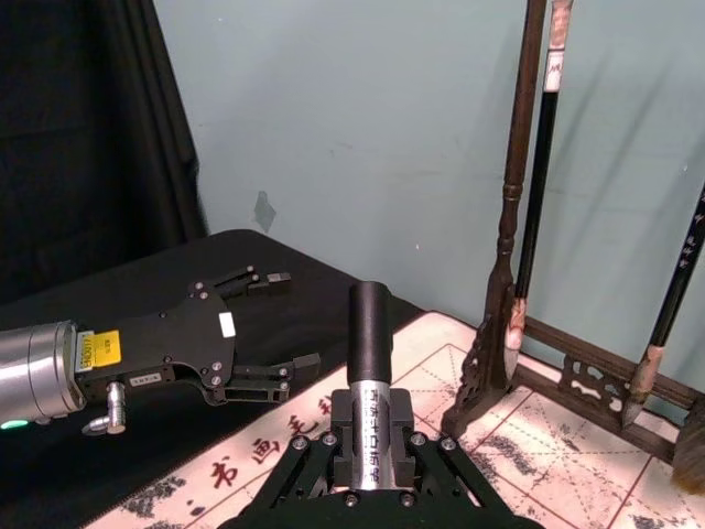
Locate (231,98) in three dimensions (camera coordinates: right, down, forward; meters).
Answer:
(-0.185, -0.254, 0.656)

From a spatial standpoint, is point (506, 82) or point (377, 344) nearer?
point (377, 344)

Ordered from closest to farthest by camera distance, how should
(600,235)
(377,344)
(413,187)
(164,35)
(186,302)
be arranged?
(377,344), (186,302), (600,235), (413,187), (164,35)

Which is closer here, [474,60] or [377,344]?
[377,344]

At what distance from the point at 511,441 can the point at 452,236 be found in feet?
0.690

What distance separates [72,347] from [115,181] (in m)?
0.619

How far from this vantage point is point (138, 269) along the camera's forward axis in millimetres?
630

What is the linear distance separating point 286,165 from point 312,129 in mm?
85

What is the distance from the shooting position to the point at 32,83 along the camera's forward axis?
663 millimetres

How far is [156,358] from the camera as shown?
0.278 m

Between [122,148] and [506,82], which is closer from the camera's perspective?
[506,82]

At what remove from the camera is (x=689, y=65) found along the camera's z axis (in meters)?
0.287

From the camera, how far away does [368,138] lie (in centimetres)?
49.1

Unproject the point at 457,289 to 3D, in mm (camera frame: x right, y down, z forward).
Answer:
(117, 27, 488)

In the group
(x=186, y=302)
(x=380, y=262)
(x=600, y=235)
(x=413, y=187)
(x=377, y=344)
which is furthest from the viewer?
(x=380, y=262)

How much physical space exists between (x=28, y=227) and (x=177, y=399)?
51.9cm

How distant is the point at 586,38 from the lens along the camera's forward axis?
0.322 m

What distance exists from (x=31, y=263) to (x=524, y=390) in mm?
789

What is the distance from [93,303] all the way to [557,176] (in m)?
0.569

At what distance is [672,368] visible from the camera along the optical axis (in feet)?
1.141

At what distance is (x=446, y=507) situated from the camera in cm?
10.8

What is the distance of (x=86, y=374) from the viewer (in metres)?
0.264

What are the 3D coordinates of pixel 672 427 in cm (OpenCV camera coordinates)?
(24.8, 12.6, 33.3)
